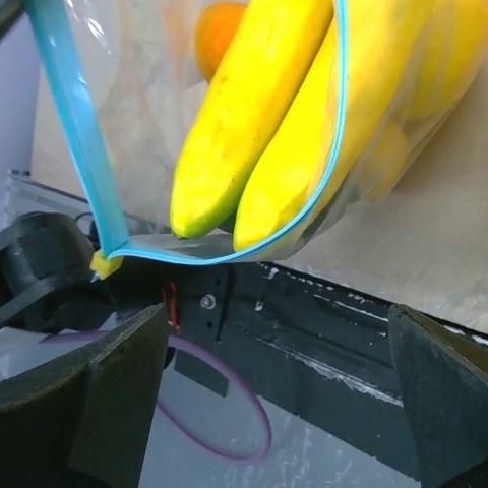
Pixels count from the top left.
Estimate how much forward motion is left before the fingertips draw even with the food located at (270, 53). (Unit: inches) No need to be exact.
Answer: 3 in ahead.
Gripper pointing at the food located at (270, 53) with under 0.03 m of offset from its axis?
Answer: no
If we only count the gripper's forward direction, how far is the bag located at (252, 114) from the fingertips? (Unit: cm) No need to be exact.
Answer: Looks like 7 cm.
